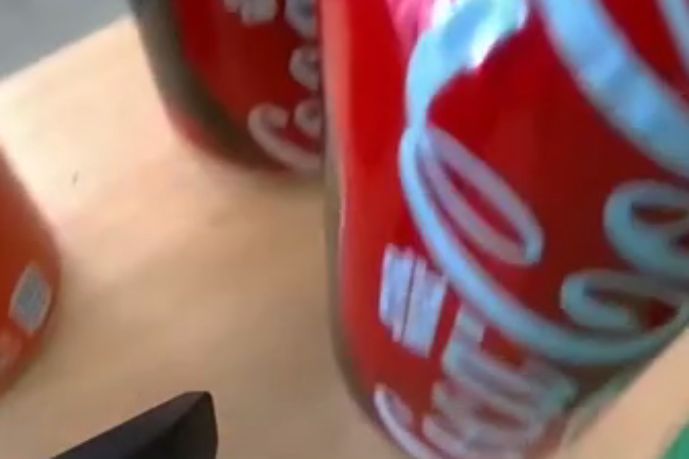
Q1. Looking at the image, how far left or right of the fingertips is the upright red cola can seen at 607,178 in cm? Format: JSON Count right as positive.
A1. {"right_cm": 1.0}

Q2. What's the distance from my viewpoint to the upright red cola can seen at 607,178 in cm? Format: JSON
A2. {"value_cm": 6.6}

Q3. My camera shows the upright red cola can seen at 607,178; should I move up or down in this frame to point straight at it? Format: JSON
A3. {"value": "up"}

